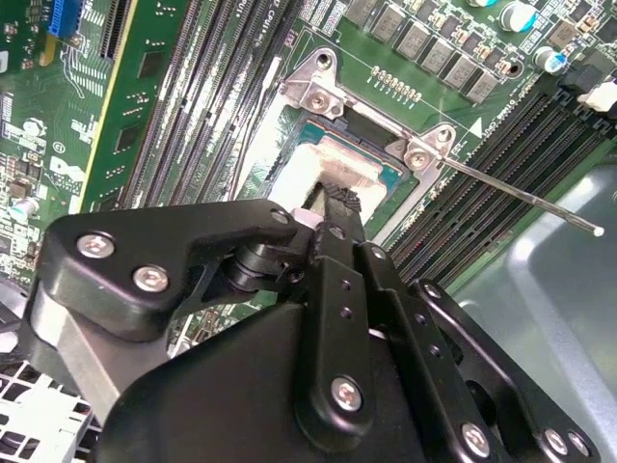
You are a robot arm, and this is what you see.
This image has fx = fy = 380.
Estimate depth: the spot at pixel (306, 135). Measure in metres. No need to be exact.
0.15 m
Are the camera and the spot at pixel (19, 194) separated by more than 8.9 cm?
yes
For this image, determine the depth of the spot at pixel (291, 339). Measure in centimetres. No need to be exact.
8 cm
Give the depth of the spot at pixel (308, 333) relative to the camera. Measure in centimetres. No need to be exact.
8 cm
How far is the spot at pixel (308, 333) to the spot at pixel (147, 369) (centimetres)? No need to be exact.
3 cm
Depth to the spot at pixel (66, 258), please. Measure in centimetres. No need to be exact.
6 cm
